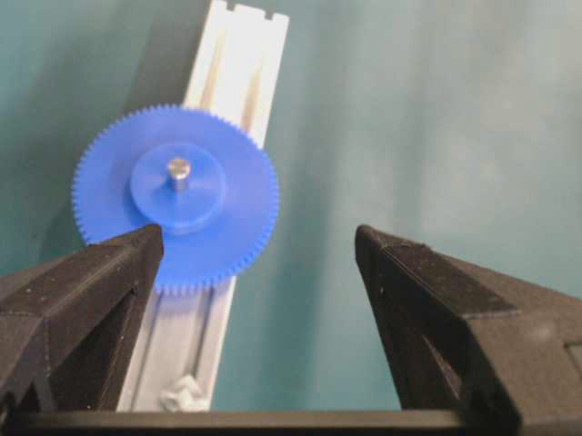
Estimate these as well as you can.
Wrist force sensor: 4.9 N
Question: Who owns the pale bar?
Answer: Can't tell from the photo.

Question: Say whether the spot at pixel (40, 370) is located less than 5.9 centimetres from the camera that shot this.
Answer: No.

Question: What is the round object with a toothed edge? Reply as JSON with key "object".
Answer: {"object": "gear"}

Question: Please report the distance between the lens and the spot at pixel (166, 405). Report lengths in centimeters. Digits only.
Answer: 32.4

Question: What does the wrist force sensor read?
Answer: The wrist force sensor reads 4.9 N.

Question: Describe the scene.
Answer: A blue toothed wheel sits on a metal pin attached to a long, pale bar. The bar lies on a plain grey-green surface. Two dark gripper fingers reach in from the bottom of the view.

Question: depth from camera for the gear located at (175, 212)
Report lengths in centimeters. Digits only.
Answer: 34.2

Question: How far do you reckon the gear located at (175, 212) is from the spot at pixel (556, 86), in centimeters? Digits only.
Answer: 39.0

